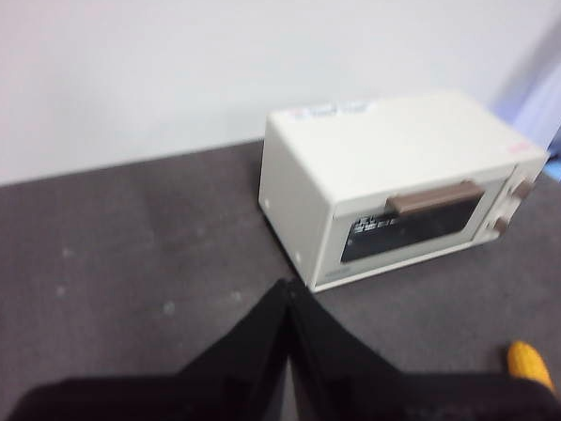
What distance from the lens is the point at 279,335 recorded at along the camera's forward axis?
0.335 feet

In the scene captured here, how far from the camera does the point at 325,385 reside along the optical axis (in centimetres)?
7.2

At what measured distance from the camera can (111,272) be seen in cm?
62.8

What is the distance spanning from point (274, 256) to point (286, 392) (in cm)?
21.7

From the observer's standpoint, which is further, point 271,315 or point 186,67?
point 186,67

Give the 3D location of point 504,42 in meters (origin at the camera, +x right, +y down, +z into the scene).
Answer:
(0.549, -0.413, 1.042)

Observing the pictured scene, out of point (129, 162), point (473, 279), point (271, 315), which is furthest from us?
point (129, 162)

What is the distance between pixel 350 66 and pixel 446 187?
44.4 cm

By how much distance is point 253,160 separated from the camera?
86.4 centimetres

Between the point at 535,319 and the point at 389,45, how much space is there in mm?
591

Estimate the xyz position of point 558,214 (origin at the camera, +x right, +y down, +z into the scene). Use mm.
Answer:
(537, 8, 821)

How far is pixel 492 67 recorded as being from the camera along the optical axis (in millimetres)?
1088

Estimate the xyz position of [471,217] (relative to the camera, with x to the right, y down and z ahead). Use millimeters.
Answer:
(289, 11, 646)

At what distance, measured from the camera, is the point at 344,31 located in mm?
823

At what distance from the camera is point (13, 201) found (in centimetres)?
71.2

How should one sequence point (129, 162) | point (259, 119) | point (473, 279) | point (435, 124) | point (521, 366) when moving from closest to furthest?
point (521, 366) < point (435, 124) < point (473, 279) < point (129, 162) < point (259, 119)

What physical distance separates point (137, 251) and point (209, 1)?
40.9 cm

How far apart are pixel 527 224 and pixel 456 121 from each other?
0.973 ft

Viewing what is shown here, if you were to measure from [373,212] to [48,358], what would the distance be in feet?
1.42

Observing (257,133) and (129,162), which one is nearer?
(129,162)

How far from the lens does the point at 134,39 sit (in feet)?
2.19

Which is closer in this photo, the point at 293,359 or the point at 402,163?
the point at 293,359

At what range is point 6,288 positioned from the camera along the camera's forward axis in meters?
0.59
